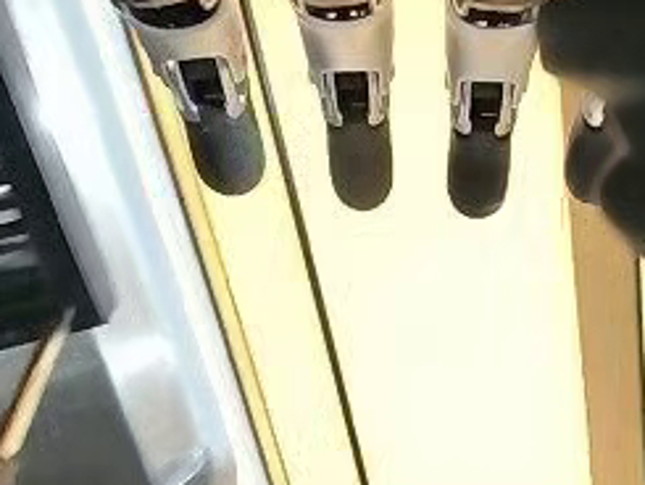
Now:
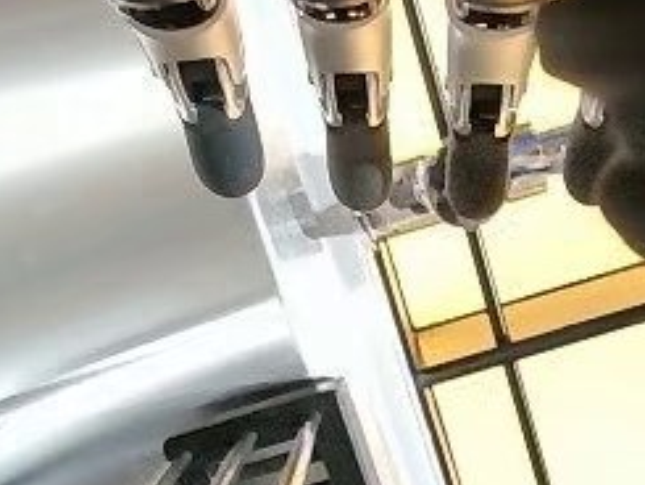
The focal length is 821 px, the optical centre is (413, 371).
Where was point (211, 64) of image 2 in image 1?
on the gripper
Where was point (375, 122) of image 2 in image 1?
on the gripper
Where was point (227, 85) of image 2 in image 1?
on the gripper
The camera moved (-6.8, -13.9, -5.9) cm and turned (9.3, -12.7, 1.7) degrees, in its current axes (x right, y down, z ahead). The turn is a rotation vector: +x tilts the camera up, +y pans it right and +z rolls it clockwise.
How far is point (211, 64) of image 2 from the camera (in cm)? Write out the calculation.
Match in image 1: it moves with the camera, so can't triangulate
Estimated depth ≈ 14.0 cm
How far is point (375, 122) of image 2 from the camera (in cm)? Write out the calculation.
Match in image 1: it moves with the camera, so can't triangulate
Estimated depth ≈ 17.0 cm
